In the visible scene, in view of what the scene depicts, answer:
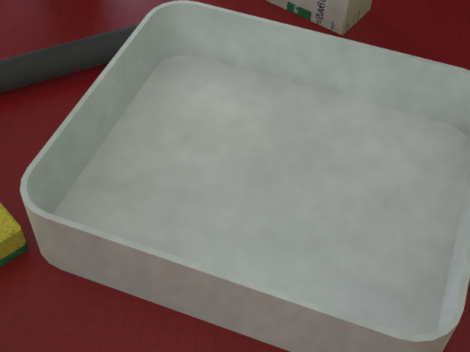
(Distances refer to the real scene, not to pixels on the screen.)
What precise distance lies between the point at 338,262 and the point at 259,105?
158 mm

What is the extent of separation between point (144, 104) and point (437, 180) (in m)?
0.237

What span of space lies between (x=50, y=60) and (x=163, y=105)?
0.327 feet

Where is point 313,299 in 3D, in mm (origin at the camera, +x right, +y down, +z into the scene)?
(50, 80, 438)

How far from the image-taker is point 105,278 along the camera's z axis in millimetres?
437

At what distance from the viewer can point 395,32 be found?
62.6cm

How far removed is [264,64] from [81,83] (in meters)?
0.154

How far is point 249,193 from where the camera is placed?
1.620 ft

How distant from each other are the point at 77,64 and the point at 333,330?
1.041 feet

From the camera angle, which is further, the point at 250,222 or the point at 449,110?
the point at 449,110

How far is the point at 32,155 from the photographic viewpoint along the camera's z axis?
0.516 meters

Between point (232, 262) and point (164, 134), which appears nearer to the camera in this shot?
point (232, 262)

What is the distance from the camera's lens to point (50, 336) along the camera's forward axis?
419 millimetres

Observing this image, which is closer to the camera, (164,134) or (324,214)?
(324,214)

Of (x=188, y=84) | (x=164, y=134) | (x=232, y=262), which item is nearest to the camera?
(x=232, y=262)

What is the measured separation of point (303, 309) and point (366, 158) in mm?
180

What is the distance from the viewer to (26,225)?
474mm

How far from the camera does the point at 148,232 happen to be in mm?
469

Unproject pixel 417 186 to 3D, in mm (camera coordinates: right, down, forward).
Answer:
(135, 8, 502)

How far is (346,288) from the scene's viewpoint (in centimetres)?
44.4

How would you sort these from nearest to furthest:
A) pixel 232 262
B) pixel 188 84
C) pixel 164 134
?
pixel 232 262 < pixel 164 134 < pixel 188 84

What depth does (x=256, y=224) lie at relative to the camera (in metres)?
0.475

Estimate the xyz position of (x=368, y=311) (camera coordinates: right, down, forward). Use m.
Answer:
(0.085, 0.086, 0.433)
